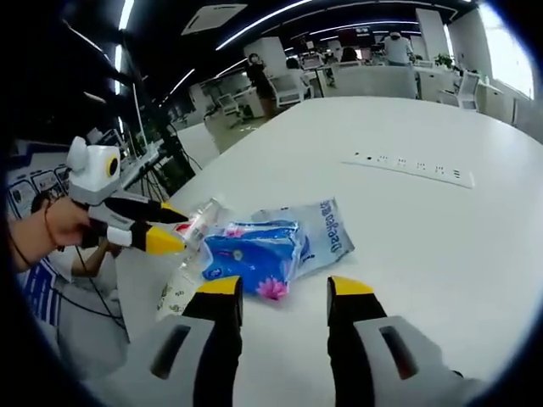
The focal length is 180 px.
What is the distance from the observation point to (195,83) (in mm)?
4021

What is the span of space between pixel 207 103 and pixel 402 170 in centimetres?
554.0

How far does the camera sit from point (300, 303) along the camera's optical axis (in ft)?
0.59

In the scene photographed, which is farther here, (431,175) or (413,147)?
(413,147)

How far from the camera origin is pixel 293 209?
284 millimetres

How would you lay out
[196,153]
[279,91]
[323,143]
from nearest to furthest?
[323,143] → [196,153] → [279,91]

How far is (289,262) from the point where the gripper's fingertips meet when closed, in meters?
0.07

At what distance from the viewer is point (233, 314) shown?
0.202 ft

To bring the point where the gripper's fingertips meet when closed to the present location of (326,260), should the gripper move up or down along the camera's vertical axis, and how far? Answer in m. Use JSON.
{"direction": "down", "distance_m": 0.020}

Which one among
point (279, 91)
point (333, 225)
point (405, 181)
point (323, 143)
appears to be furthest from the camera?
point (279, 91)

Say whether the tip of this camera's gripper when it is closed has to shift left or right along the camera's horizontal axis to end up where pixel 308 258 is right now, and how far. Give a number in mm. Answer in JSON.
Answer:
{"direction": "right", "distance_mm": 23}

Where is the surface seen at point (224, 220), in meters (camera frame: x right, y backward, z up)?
(-0.111, -0.338, -0.044)

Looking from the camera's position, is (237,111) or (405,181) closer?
(405,181)

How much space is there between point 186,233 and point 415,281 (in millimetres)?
335

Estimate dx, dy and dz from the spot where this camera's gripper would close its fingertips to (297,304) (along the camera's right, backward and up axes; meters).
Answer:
(0.008, -0.051, -0.068)

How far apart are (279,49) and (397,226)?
215.51 inches

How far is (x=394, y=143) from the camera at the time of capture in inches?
13.80

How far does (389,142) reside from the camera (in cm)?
36.1

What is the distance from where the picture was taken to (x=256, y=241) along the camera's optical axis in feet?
0.71

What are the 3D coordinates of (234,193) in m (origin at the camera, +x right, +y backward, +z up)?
(-0.104, -0.397, 0.008)

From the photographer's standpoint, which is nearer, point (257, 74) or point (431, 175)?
point (431, 175)

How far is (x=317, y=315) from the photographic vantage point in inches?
6.40

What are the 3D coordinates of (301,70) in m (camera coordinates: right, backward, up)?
(0.332, -2.340, 2.027)

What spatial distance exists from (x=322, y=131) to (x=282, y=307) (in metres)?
0.47

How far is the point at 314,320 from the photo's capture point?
0.16 metres

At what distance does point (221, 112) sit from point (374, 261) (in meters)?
5.12

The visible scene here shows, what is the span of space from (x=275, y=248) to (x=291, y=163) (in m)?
0.26
